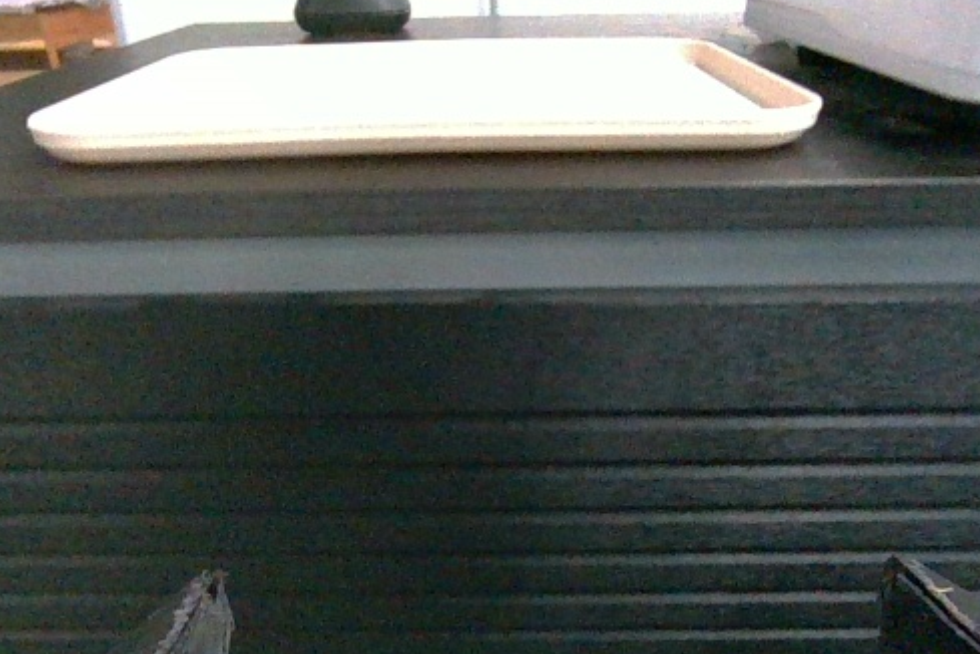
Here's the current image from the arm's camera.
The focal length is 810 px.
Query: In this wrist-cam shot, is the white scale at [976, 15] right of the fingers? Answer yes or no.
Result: Yes
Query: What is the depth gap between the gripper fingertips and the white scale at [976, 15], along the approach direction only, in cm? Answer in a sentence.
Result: To be level with the white scale at [976, 15], the gripper must still advance 22.2cm.
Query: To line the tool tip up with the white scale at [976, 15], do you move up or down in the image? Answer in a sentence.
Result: To line up on the white scale at [976, 15], the camera view shows the gripper should go up.
